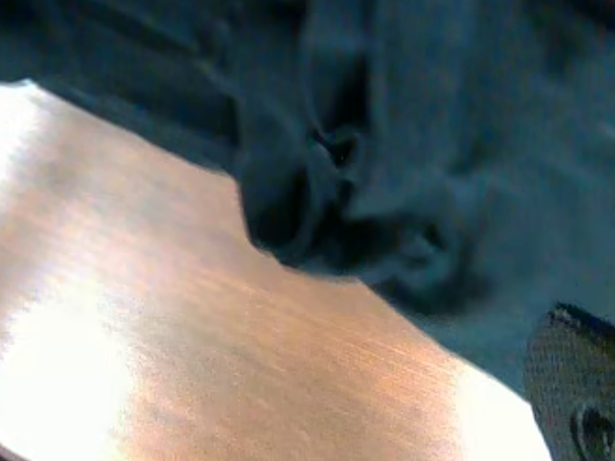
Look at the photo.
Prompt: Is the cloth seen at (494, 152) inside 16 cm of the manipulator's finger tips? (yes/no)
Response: Yes

